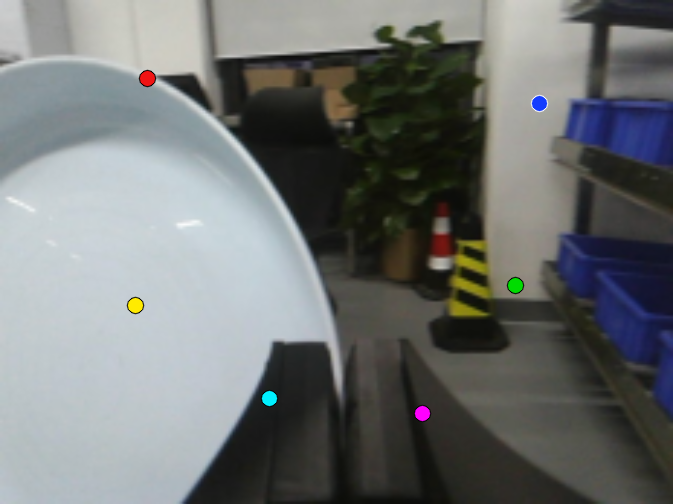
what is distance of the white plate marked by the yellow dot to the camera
169 millimetres
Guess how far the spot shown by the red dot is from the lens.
161 millimetres
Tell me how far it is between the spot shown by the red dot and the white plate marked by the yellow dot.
72 millimetres
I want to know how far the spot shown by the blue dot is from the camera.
2267 millimetres
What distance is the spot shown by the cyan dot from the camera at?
87 millimetres
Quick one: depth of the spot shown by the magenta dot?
81 millimetres
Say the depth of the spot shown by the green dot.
2458 millimetres
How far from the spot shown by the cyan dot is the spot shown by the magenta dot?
25 millimetres
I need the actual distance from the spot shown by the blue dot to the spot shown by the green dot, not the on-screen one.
835 millimetres
